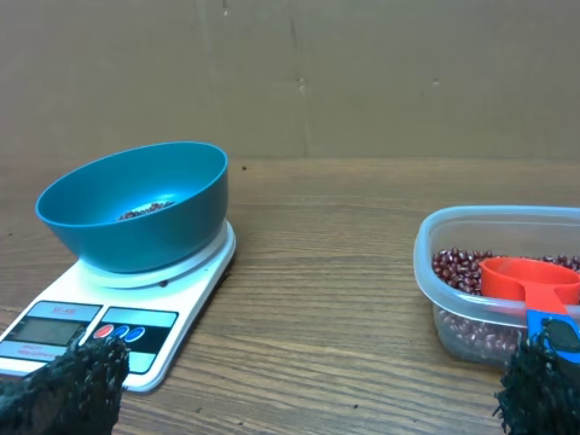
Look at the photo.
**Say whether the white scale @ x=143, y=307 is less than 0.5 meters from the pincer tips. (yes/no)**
yes

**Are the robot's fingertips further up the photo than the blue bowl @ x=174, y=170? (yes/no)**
no

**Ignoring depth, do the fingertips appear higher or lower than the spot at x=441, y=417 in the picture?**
higher

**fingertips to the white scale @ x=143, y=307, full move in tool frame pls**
left 0.152 meters, then down 0.138 meters, then forward 0.197 meters

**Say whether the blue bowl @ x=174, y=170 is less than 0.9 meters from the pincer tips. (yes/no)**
yes

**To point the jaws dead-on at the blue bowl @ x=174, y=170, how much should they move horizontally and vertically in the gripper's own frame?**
left 0.167 meters, then down 0.066 meters

